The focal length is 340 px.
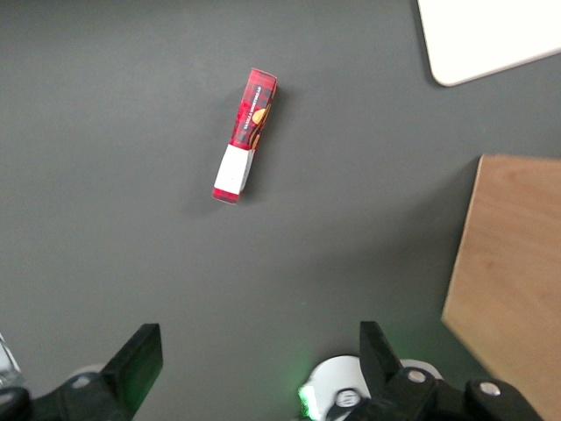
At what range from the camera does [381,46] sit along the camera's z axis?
0.597 meters

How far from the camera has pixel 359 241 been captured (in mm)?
680

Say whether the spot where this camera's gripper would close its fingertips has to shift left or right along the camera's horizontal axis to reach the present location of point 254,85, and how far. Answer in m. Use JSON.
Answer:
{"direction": "left", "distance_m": 0.032}

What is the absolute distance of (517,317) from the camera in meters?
0.500

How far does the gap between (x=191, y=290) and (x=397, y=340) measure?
453 mm

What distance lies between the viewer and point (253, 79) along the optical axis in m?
0.522

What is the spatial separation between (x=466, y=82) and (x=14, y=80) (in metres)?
0.805

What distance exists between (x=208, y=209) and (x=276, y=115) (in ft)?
0.721

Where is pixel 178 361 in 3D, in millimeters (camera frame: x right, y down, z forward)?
(-227, 318, 734)

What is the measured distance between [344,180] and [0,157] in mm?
642

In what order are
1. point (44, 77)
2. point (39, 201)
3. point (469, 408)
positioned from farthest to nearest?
point (39, 201)
point (44, 77)
point (469, 408)

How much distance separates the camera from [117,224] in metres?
0.661

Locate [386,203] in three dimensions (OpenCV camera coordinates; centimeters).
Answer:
(20.1, -2.2, 66.3)

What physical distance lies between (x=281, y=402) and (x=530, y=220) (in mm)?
616

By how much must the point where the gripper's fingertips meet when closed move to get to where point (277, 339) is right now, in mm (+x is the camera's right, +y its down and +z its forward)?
(0, 215, 564)

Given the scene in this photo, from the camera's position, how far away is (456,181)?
655 mm

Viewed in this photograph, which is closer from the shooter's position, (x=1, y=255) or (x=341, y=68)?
(x=341, y=68)

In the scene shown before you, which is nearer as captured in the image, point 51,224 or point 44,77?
point 44,77

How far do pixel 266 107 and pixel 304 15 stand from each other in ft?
0.624

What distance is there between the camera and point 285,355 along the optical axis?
0.737 meters

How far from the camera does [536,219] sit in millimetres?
484

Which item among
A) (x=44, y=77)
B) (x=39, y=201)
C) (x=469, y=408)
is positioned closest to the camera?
(x=469, y=408)

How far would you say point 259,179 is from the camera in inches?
25.51

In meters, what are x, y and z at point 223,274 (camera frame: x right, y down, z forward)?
(-0.120, 0.120, 0.690)

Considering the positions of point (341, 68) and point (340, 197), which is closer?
point (341, 68)

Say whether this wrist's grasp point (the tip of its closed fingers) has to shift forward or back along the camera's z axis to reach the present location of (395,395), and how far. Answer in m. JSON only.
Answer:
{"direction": "back", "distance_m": 0.069}

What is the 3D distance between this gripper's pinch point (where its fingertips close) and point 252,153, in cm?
45.7
